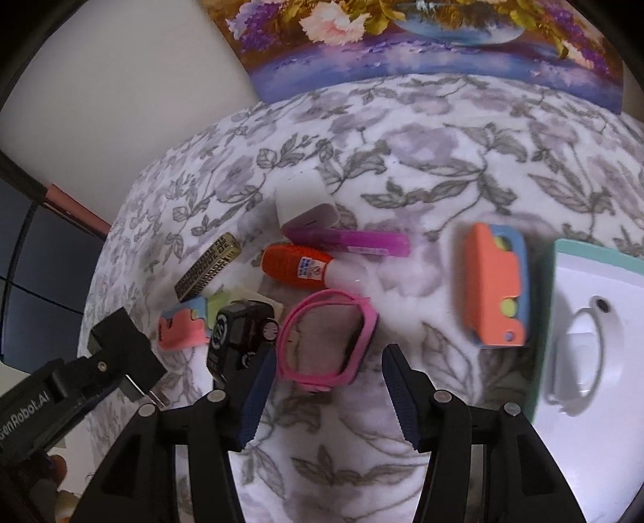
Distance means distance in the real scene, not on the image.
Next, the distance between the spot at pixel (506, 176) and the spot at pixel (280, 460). 26.5 centimeters
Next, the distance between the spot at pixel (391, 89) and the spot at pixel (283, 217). 21.6 centimeters
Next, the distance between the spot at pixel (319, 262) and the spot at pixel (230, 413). 10.5 centimeters
